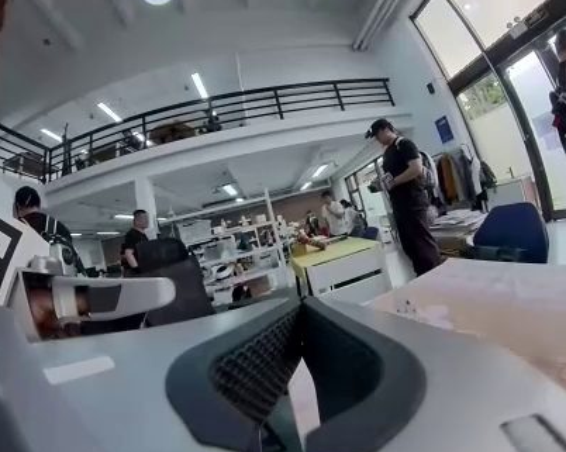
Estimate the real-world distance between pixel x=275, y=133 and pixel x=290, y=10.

About 11.6 feet

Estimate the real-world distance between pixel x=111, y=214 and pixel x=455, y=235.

About 25.4 feet

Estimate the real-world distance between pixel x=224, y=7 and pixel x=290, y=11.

About 5.3 feet

